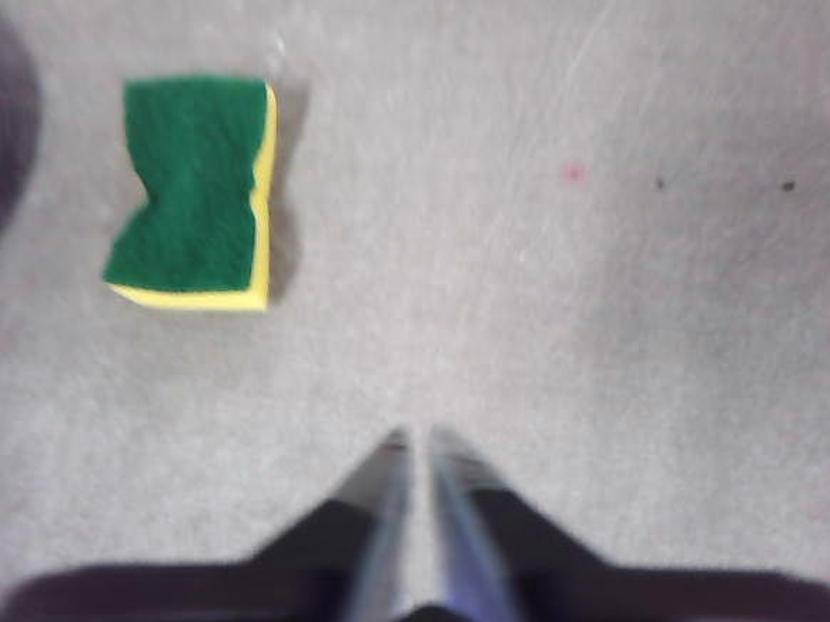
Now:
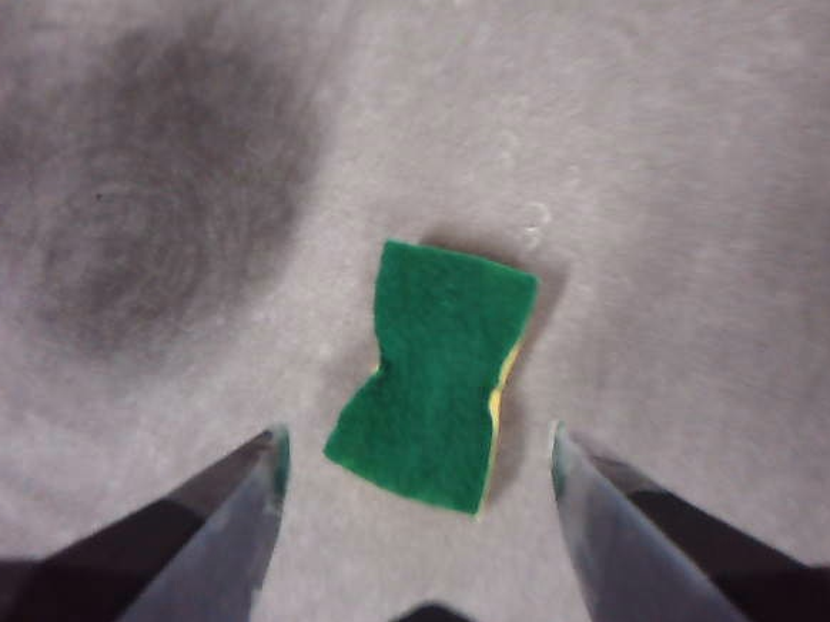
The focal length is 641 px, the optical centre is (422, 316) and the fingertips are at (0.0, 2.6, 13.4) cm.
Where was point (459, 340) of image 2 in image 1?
[207, 149]
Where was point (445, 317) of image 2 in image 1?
[190, 133]
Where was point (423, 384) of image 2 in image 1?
[182, 196]
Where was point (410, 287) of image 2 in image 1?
[151, 114]
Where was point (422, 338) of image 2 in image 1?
[173, 156]
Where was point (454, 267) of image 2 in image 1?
[186, 86]
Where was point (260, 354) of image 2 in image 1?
[43, 231]
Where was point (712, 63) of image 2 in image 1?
out of view
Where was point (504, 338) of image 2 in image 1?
[248, 139]
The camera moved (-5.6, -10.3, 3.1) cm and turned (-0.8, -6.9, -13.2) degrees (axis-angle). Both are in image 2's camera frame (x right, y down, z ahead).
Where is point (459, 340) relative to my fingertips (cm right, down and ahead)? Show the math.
Same point in image 1: (207, 149)
Lens distortion: small
With the camera's turn undone = (207, 149) rotated by (0.8, 6.9, 13.2) degrees = (332, 109)
Disparity in y = 109 - 340 = -231 px
Pixels from centre = 109 - 316 = -207 px
Depth = (focal length × move down - pixels from centre × move ahead) / disparity = (641 × (-10.3) - (-207) × 3.1) / (-231) = (-6602.3 - (-641.7)) / (-231) = -5960.6 / (-231) = 25.8 cm
Right of the camera = (x - centre x) × depth / focal length = (459 - 422) × 25.8 / 641 = 1.5 cm
Down from the camera = (y - centre y) × depth / focal length = (340 - 316) × 25.8 / 641 = 1.0 cm
From the fingertips = (right, down, depth) - fingertips = (1.5, 1.0, 25.8) - (0.0, 2.6, 13.4) = (1.5, -1.6, 12.4) cm
Is that point where the fingertips would close? no
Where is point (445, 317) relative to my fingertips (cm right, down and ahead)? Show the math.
Same point in image 1: (190, 133)
Lens distortion: small
With the camera's turn undone = (190, 133) rotated by (0.8, 6.9, 13.2) degrees = (319, 91)
Disparity in y = 91 - 317 = -226 px
Pixels from centre = 91 - 316 = -225 px
Depth = (focal length × move down - pixels from centre × move ahead) / disparity = (641 × (-10.3) - (-225) × 3.1) / (-226) = (-6602.3 - (-697.5)) / (-226) = -5904.8 / (-226) = 26.1 cm
Right of the camera = (x - centre x) × depth / focal length = (445 - 422) × 26.1 / 641 = 0.9 cm
Down from the camera = (y - centre y) × depth / focal length = (317 - 316) × 26.1 / 641 = 0.0 cm
From the fingertips = (right, down, depth) - fingertips = (0.9, 0.0, 26.1) - (0.0, 2.6, 13.4) = (0.9, -2.6, 12.7) cm
Is that point where the fingertips would close? no
